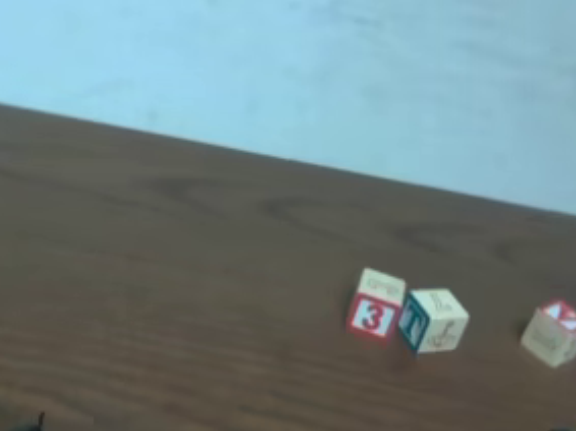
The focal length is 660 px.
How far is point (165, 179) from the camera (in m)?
0.545
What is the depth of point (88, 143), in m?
0.571
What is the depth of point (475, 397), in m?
0.401
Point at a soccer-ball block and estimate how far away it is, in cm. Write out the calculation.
Pixel: (436, 318)
Opposite edges: (399, 321), (467, 321)
Apparent size = 467 − 399 = 68 px
Actual size ≈ 4.2 cm
Depth = focal length × actual size ÷ apparent size = 660 × 4.2 ÷ 68 = 40.8 cm
